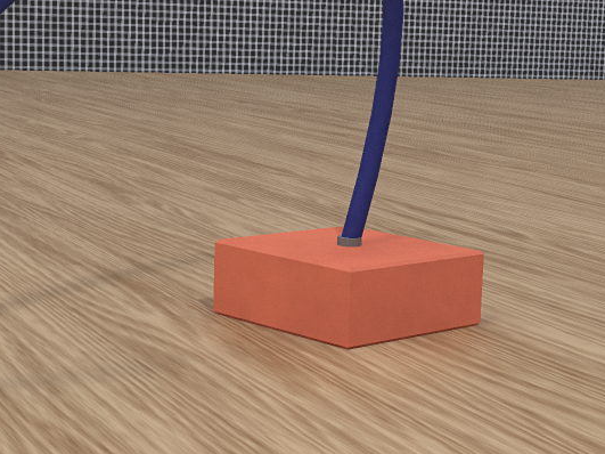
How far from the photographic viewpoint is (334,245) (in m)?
0.88

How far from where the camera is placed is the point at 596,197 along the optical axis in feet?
5.07

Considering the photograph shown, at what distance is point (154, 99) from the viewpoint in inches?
111.55

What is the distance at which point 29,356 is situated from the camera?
0.78 m

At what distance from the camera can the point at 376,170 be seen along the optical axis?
34.70 inches

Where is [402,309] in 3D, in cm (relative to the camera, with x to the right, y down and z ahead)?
(5.8, 4.8, 84.0)

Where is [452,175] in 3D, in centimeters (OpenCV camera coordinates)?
(17.7, -6.1, 171.3)

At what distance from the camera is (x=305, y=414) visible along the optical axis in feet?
2.24

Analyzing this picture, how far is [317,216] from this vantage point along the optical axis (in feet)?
4.38

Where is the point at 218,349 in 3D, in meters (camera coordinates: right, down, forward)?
(-0.047, 0.068, 0.807)

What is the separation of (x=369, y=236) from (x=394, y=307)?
0.10m

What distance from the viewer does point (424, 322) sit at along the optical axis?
2.802 feet

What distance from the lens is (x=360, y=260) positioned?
833mm
